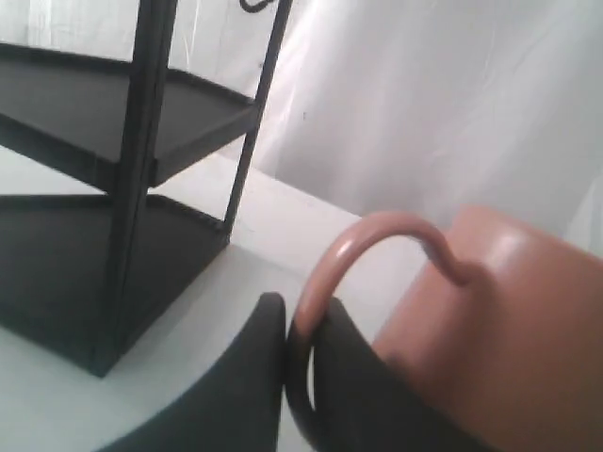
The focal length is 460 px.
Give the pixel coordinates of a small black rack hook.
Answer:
[256, 7]

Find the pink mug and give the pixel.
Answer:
(513, 325)

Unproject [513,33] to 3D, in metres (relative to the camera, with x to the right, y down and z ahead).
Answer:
(0.283, -0.227, 0.620)

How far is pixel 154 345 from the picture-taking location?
1.330ft

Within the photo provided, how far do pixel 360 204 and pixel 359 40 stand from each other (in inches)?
10.48

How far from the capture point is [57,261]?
45.2 cm

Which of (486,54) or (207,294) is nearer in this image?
(207,294)

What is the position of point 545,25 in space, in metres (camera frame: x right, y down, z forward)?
(0.317, -0.231, 0.605)

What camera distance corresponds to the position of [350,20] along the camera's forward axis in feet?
2.217

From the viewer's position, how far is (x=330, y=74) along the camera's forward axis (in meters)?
0.725

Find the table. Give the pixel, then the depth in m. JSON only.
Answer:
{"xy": [274, 221], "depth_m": 0.648}

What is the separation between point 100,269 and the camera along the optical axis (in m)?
0.457

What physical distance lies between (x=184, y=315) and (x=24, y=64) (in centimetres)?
26.2

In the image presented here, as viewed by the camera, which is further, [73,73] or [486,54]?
[486,54]

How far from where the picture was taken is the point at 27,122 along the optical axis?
30.3 cm

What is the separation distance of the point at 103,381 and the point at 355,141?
52.5 centimetres

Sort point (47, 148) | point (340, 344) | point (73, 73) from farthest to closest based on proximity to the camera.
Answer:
1. point (73, 73)
2. point (47, 148)
3. point (340, 344)

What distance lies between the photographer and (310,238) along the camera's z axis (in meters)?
0.631

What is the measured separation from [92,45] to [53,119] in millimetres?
614

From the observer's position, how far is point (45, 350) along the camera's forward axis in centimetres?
37.5
